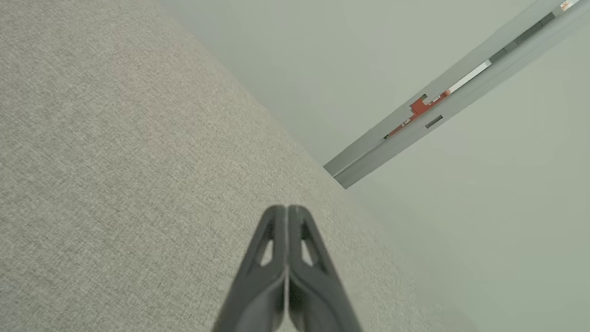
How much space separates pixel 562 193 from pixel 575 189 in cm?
2.4

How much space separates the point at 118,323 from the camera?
0.170 m

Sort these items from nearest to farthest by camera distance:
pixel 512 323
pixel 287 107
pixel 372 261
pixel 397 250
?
pixel 372 261 → pixel 397 250 → pixel 287 107 → pixel 512 323

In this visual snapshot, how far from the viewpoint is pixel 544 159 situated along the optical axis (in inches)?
29.98

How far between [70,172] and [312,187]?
0.256 meters

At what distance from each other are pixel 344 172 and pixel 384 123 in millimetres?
135

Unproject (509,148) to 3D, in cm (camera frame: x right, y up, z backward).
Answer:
(41.8, 3.2, -76.2)

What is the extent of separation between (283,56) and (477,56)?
34.5cm

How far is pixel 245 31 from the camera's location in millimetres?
722

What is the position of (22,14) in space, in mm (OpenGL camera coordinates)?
(-185, 104, -249)

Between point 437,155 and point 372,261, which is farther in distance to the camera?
point 437,155

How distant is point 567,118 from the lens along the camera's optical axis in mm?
724

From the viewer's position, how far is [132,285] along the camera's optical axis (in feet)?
0.607

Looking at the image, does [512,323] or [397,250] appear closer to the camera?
[397,250]

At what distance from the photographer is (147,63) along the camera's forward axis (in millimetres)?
319

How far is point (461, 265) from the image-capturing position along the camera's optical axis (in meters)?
0.898

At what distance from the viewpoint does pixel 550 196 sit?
0.792m

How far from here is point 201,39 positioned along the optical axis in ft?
2.421

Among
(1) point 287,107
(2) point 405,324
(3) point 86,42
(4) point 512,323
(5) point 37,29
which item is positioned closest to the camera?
(5) point 37,29

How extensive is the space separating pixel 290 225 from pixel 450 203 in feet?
2.667

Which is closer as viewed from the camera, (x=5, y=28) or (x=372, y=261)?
(x=5, y=28)

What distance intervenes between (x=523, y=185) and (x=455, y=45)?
0.326m

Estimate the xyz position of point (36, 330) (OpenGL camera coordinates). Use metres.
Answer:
(-0.108, -0.068, -0.144)
